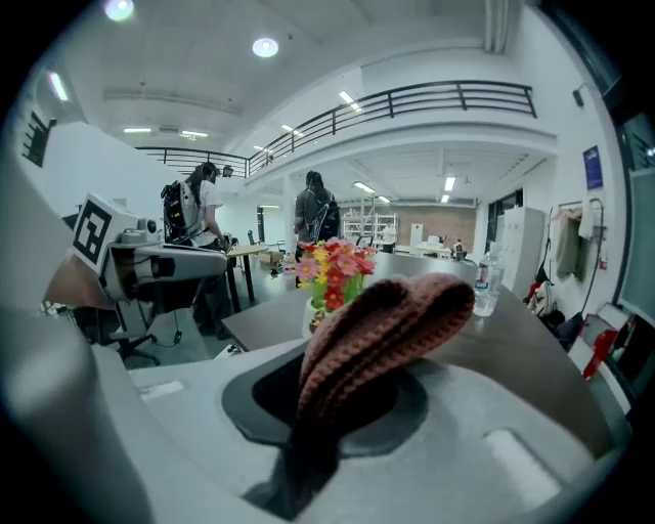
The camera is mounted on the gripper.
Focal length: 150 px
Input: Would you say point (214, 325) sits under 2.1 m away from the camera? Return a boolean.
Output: true
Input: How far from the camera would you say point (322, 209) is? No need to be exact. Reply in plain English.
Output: Estimated at 1.4 m.
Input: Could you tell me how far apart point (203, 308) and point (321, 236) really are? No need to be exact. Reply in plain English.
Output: ~1.4 m
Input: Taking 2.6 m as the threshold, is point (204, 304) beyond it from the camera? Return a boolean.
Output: false
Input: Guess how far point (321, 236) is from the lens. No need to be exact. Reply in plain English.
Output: Somewhere near 1.4 m.
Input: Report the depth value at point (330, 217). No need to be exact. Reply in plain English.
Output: The depth is 1.4 m.
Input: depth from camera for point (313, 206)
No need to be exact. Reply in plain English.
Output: Looks like 1.4 m.
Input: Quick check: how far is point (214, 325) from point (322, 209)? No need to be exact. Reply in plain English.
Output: Somewhere around 1.5 m.
